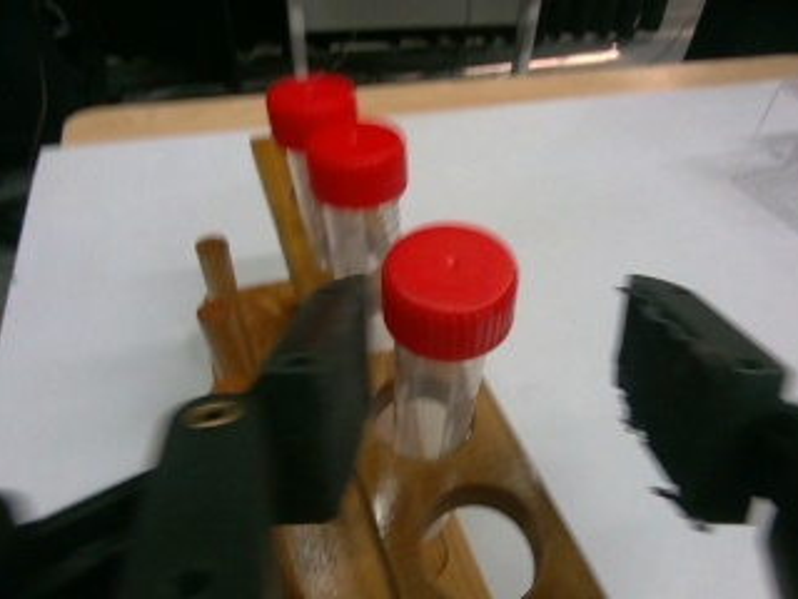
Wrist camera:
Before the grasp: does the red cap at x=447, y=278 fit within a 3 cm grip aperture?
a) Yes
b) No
a
